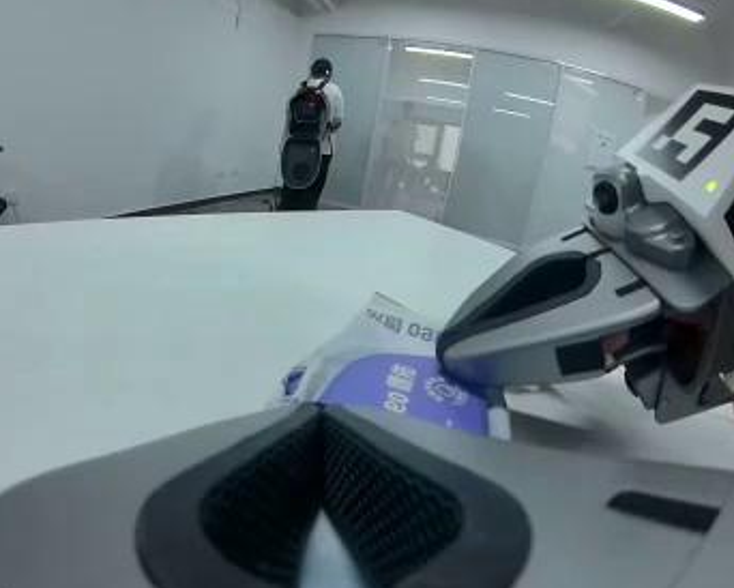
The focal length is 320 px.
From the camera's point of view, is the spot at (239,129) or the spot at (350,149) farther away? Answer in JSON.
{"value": "spot at (350,149)"}
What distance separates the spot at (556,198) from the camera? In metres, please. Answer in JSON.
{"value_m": 3.69}
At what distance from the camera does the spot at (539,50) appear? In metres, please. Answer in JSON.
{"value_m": 3.06}
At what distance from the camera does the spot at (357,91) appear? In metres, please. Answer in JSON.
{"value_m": 3.75}
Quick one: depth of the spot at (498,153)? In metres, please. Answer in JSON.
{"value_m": 3.67}
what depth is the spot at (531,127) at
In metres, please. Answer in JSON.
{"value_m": 3.46}
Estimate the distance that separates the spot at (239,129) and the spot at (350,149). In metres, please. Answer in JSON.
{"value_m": 1.53}
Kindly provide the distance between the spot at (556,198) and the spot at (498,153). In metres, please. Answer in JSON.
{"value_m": 0.91}
